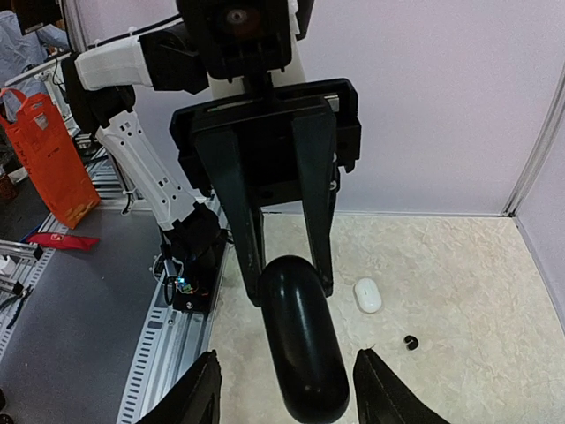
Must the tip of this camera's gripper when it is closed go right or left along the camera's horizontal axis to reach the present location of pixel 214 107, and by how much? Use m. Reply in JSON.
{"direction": "left", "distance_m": 0.038}

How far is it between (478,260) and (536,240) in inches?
8.45

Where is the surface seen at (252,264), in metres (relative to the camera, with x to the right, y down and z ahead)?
(-0.012, 0.021, 0.118)

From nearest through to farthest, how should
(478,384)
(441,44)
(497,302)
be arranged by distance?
(478,384) < (441,44) < (497,302)

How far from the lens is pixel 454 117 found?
0.535m

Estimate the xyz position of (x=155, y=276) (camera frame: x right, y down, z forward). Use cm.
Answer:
(-25.5, 13.2, 55.6)

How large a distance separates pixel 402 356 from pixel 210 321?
0.329 meters

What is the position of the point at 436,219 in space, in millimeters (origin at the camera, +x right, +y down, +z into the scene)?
(358, 20, 644)

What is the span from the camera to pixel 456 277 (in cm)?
52.6

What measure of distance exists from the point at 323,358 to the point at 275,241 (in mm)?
532

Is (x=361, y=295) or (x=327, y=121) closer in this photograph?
(x=327, y=121)

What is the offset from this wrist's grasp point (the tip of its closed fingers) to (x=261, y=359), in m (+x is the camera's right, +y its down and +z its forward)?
(-0.036, 0.183, 0.346)

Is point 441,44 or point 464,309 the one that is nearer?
point 441,44

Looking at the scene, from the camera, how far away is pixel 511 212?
66.6cm

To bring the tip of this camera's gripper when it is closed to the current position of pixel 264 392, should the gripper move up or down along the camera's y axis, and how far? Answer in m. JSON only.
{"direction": "down", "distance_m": 0.221}

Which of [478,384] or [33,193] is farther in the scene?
[33,193]

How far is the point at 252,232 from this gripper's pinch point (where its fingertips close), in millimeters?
55

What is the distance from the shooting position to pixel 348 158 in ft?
0.601

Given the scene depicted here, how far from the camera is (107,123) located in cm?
37.1

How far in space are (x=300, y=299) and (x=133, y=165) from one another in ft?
1.303

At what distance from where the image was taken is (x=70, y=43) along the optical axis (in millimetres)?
433

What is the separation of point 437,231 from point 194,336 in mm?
545

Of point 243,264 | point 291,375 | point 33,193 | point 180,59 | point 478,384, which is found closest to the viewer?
point 291,375

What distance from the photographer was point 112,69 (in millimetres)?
283

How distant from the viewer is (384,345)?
1.453 ft

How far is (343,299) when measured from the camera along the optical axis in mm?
512

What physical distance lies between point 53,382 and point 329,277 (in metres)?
0.586
